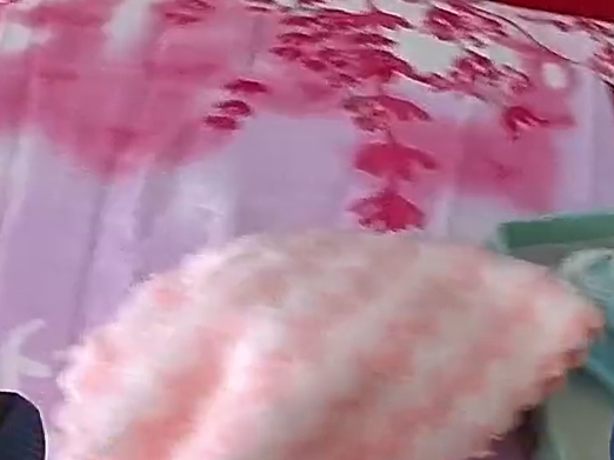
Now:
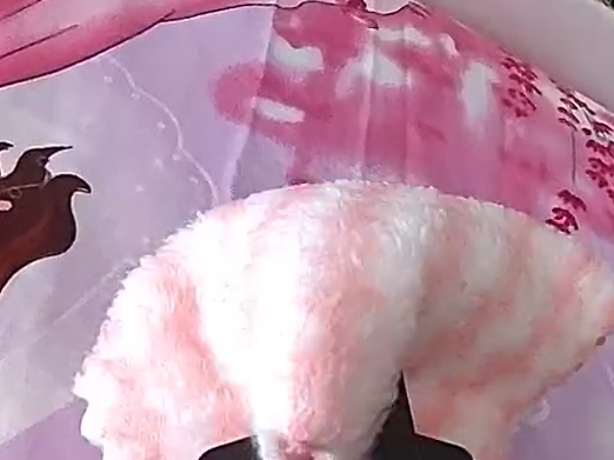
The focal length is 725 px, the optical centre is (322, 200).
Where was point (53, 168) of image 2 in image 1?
out of view
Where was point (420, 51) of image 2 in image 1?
[64, 3]
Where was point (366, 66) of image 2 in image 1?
out of view
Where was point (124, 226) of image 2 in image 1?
out of view
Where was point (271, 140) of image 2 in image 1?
out of view
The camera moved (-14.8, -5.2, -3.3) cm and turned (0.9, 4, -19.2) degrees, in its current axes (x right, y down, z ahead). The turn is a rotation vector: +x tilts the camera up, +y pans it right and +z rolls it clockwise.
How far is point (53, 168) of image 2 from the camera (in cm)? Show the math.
In image 1: out of view, so can't triangulate
Estimated depth ≈ 21.2 cm
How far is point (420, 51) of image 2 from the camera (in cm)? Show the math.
In image 1: (64, 3)
Lens distortion: too large to triangulate
Estimated depth ≈ 33.2 cm
